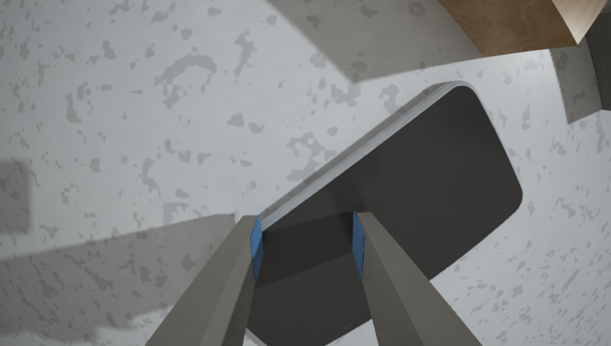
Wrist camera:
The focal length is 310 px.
**What's the range from the camera to the phone @ (413, 193), in metres? No need to be exact.**
0.12 m

**Distance, pixel (83, 1) to the phone @ (413, 193), in metres? No need to be exact.**
0.17 m

**Between pixel (516, 151) and pixel (72, 190), what's the distance, in metres? No need to be exact.**
0.21 m

**What's the z-distance of pixel (246, 84) from the camera, in metres? No need to be exact.**
0.12 m

